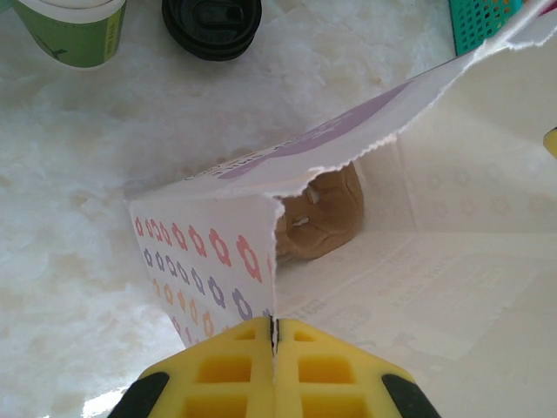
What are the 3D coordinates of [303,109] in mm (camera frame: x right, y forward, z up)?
(34, 385, 115)

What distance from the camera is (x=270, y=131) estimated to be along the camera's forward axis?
36.7 centimetres

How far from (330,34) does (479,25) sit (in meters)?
0.212

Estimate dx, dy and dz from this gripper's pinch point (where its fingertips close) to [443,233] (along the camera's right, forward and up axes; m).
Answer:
(0.147, 0.201, 0.015)

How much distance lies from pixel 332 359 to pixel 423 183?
0.840 feet

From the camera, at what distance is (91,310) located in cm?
28.8

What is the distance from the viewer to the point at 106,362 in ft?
0.948

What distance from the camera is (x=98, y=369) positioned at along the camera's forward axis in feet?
0.939

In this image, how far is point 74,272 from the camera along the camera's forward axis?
0.932ft

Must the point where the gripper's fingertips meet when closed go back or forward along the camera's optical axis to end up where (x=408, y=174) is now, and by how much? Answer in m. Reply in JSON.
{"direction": "forward", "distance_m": 0.208}

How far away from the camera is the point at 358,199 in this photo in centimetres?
35.7

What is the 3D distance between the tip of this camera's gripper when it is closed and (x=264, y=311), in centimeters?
0.8

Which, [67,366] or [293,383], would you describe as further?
[67,366]

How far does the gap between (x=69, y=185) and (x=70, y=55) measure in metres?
0.103

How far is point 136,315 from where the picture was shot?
30.1 centimetres

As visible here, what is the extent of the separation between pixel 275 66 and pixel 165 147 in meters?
0.153

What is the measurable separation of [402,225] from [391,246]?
0.022 m

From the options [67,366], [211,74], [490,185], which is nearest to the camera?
[490,185]

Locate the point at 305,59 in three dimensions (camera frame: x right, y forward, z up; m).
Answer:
(0.038, 0.391, 0.175)

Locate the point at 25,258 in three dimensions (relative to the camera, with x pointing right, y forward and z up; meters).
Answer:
(-0.198, 0.271, -0.037)

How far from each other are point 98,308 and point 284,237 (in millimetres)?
175

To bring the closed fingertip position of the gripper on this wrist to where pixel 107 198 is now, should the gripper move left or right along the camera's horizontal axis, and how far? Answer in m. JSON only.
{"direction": "left", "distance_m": 0.146}

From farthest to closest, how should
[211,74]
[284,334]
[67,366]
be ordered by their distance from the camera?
[211,74] > [67,366] > [284,334]

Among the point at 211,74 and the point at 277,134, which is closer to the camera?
the point at 211,74

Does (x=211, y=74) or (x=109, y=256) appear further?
(x=211, y=74)

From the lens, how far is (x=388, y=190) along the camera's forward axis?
32.3 cm

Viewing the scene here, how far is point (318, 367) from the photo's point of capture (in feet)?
0.238
